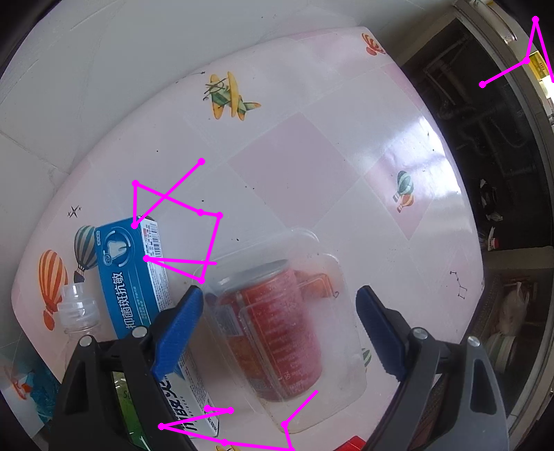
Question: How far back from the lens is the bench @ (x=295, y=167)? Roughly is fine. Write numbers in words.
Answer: One hundred ninety-seven millimetres

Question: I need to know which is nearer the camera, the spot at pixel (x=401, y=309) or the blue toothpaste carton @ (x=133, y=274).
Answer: The blue toothpaste carton @ (x=133, y=274)

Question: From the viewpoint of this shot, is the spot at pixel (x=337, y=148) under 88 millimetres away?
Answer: No

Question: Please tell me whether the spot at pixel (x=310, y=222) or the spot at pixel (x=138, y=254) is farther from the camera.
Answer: The spot at pixel (x=310, y=222)

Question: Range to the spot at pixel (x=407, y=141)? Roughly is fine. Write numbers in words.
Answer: Two hundred thirty-nine millimetres

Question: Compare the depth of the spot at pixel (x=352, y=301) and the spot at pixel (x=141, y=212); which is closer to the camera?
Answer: The spot at pixel (x=141, y=212)

